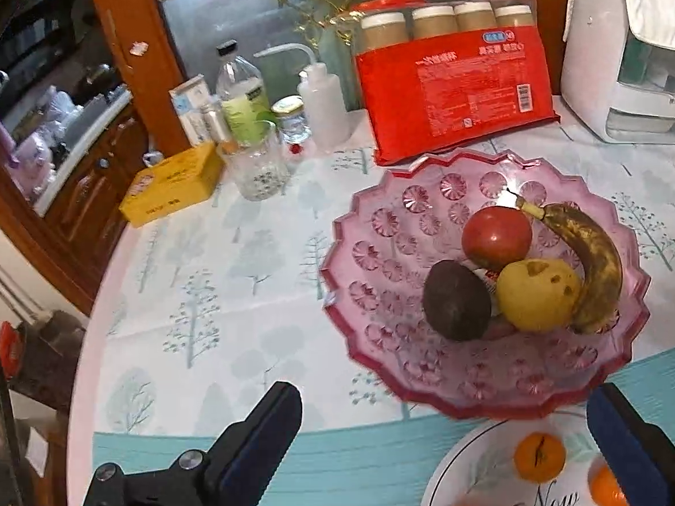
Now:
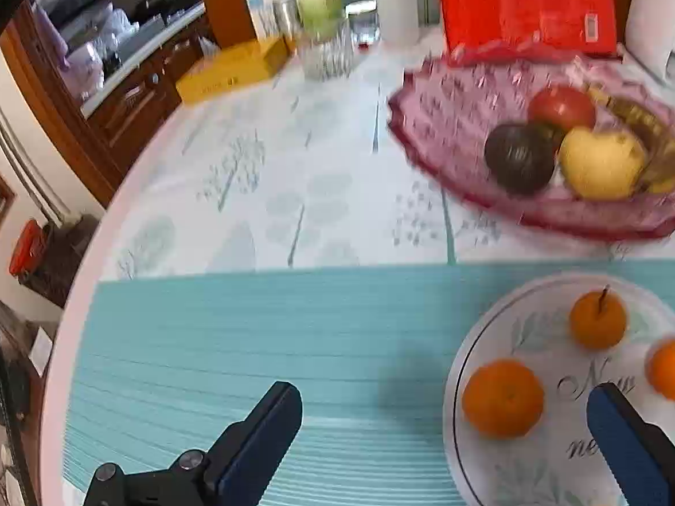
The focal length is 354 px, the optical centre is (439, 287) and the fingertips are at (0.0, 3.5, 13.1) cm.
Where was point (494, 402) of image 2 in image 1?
out of view
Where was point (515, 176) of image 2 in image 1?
[453, 331]
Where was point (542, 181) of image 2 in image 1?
[481, 328]
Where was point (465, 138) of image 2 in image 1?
[404, 279]
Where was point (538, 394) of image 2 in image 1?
out of view
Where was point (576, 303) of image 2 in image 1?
[519, 447]
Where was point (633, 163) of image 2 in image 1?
[569, 299]
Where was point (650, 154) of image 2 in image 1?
[586, 279]
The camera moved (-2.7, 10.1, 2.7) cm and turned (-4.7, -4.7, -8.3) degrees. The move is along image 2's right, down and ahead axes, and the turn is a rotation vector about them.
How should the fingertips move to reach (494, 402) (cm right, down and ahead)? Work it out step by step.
Same point in image 1: out of view, so can't triangulate
Depth ≈ 18.0 cm
Right of the camera ≈ 2.9 cm
Down from the camera ≈ 6.2 cm
Offset = (right, down, depth) - fingertips = (2.9, 6.2, 18.0) - (0.0, 3.5, 13.1) = (2.9, 2.7, 4.9) cm
Is that point where the fingertips would close? no
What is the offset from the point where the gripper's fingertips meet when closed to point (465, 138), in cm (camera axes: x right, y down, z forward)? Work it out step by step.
Same point in image 1: (404, 279)
Lens distortion: too large to triangulate
Depth ≈ 30.8 cm
Right of the camera ≈ 2.4 cm
Down from the camera ≈ -13.9 cm
Offset = (right, down, depth) - fingertips = (2.4, -13.9, 30.8) - (0.0, 3.5, 13.1) = (2.4, -17.4, 17.7) cm
Is that point where the fingertips would close? no
